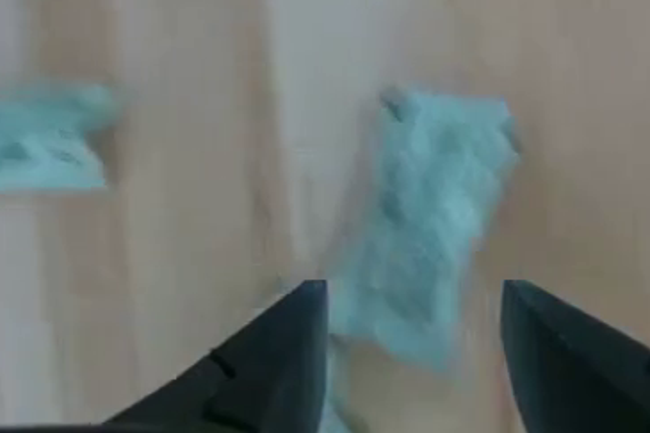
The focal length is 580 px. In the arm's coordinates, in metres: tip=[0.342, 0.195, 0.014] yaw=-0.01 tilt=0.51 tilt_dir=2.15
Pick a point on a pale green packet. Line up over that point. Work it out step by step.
Pale green packet: at (13, 147)
Spot straight below the gripper: (444, 303)
Gap right in the picture ~ -0.114 m
Gap up in the picture ~ 0.039 m
Picture right, in the arm's axes = (cos(yaw), sin(yaw)) = (cos(-0.01), sin(-0.01)) = (1.000, -0.010)
Picture up, in the arm's axes = (-sin(yaw), cos(yaw)) = (0.010, 1.000)
Move = gap right * picture right + gap up * picture up = -0.114 * (1.000, -0.010) + 0.039 * (0.010, 1.000) = (-0.114, 0.040) m
New position = tip + move = (0.342, 0.195) + (-0.114, 0.040) = (0.228, 0.235) m
Length of the move = sqrt((-0.114)**2 + 0.040**2) = 0.121 m
Lined up before the move (within 0.02 m)? 0.121 >= 0.02, so no
